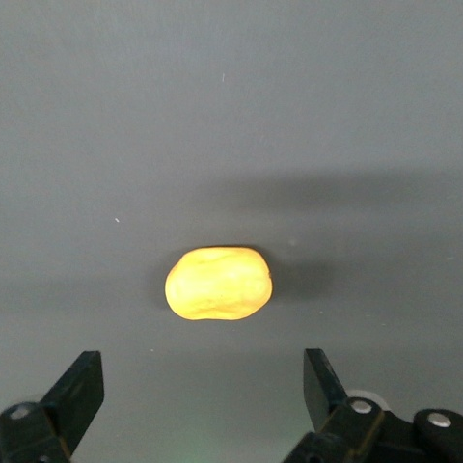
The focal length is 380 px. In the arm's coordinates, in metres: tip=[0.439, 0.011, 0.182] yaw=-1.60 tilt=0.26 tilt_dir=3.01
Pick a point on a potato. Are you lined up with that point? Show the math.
Potato: pixel (218, 283)
Where the gripper would land: (221, 233)
Gap right in the image ~ 0.000 m
Gap up in the image ~ -0.024 m
Image right, in the arm's axes = (cos(yaw), sin(yaw)) = (cos(-1.60), sin(-1.60)) = (-0.029, -1.000)
Image up, in the arm's axes = (-sin(yaw), cos(yaw)) = (1.000, -0.029)
Move = gap right * image right + gap up * image up = 0.000 * (-0.029, -1.000) + (-0.024) * (1.000, -0.029) = (-0.024, 0.001) m
New position = tip + move = (0.439, 0.011) + (-0.024, 0.001) = (0.415, 0.012) m
Distance to move = sqrt((-0.024)**2 + 0.001**2) = 0.024 m
Lined up (within 0.02 m)? 0.024 >= 0.02, so no
